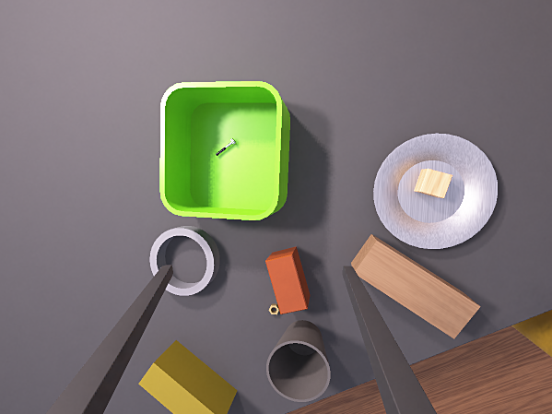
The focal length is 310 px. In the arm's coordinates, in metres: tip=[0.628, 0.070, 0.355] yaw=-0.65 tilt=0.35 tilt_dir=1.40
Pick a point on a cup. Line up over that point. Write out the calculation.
Cup: pixel (299, 363)
Where the gripper would land: (302, 216)
Offset right in the picture ~ 0.001 m
Offset up in the picture ~ -0.198 m
Picture right, in the arm's axes = (cos(yaw), sin(yaw)) = (cos(-0.65), sin(-0.65)) = (0.796, -0.605)
Picture up, in the arm's axes = (-sin(yaw), cos(yaw)) = (0.605, 0.796)
Move = offset right * picture right + offset up * picture up = 0.001 * (0.796, -0.605) + (-0.198) * (0.605, 0.796) = (-0.119, -0.158) m
New position = tip + move = (0.628, 0.070) + (-0.119, -0.158) = (0.509, -0.088) m
Length of the move = sqrt((-0.119)**2 + (-0.158)**2) = 0.198 m
Lined up before the move (within 0.02 m)? 0.198 >= 0.02, so no
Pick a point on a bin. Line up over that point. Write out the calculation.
Bin: pixel (236, 169)
Where the gripper would land: (302, 216)
Offset right in the picture ~ -0.092 m
Offset up in the picture ~ 0.065 m
Picture right, in the arm's axes = (cos(yaw), sin(yaw)) = (cos(-0.65), sin(-0.65)) = (0.796, -0.605)
Picture up, in the arm's axes = (-sin(yaw), cos(yaw)) = (0.605, 0.796)
Move = offset right * picture right + offset up * picture up = -0.092 * (0.796, -0.605) + 0.065 * (0.605, 0.796) = (-0.034, 0.107) m
New position = tip + move = (0.628, 0.070) + (-0.034, 0.107) = (0.594, 0.177) m
Length of the move = sqrt((-0.034)**2 + 0.107**2) = 0.112 m
Lined up before the move (within 0.02 m)? 0.112 >= 0.02, so no
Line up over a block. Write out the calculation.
Block: pixel (288, 280)
Where the gripper would land: (302, 216)
Offset right in the picture ~ -0.012 m
Offset up in the picture ~ -0.074 m
Picture right, in the arm's axes = (cos(yaw), sin(yaw)) = (cos(-0.65), sin(-0.65)) = (0.796, -0.605)
Picture up, in the arm's axes = (-sin(yaw), cos(yaw)) = (0.605, 0.796)
Move = offset right * picture right + offset up * picture up = -0.012 * (0.796, -0.605) + (-0.074) * (0.605, 0.796) = (-0.054, -0.052) m
New position = tip + move = (0.628, 0.070) + (-0.054, -0.052) = (0.574, 0.018) m
Length of the move = sqrt((-0.054)**2 + (-0.052)**2) = 0.075 m
Lined up before the move (within 0.02 m)? 0.075 >= 0.02, so no
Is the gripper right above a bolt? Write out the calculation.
Bolt: pixel (226, 147)
Where the gripper would land: (302, 216)
Offset right in the picture ~ -0.104 m
Offset up in the picture ~ 0.094 m
Picture right, in the arm's axes = (cos(yaw), sin(yaw)) = (cos(-0.65), sin(-0.65)) = (0.796, -0.605)
Picture up, in the arm's axes = (-sin(yaw), cos(yaw)) = (0.605, 0.796)
Move = offset right * picture right + offset up * picture up = -0.104 * (0.796, -0.605) + 0.094 * (0.605, 0.796) = (-0.026, 0.138) m
New position = tip + move = (0.628, 0.070) + (-0.026, 0.138) = (0.602, 0.208) m
Length of the move = sqrt((-0.026)**2 + 0.138**2) = 0.140 m
Lined up (within 0.02 m)? 0.140 >= 0.02, so no
